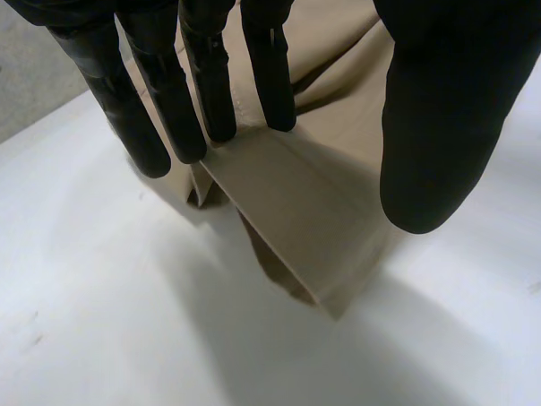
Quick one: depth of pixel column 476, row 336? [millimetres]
147 mm.

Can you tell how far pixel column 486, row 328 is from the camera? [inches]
5.8 in.

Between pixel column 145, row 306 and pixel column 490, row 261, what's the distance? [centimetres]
18.4 cm.

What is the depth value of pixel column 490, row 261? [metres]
0.167 m.

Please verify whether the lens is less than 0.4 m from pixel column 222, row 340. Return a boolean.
True

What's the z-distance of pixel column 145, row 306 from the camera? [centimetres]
20.3 cm.

